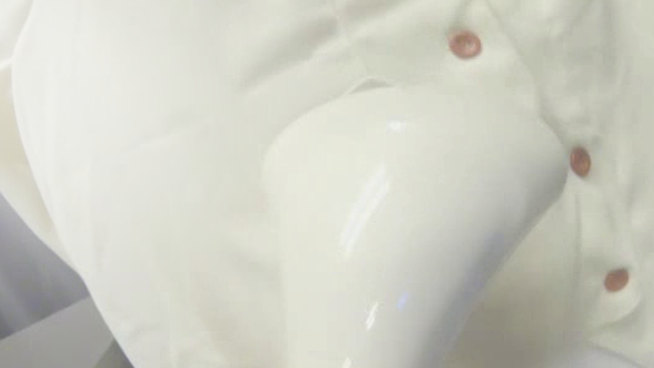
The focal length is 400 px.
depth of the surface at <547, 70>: 15.6cm
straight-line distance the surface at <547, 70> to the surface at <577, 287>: 11.7cm
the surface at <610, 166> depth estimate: 16.2cm
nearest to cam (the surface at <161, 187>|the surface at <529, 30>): the surface at <529, 30>
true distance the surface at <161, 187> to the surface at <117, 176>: 2.9cm
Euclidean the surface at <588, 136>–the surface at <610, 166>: 2.2cm
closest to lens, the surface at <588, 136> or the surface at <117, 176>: the surface at <588, 136>
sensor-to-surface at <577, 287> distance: 15.9cm
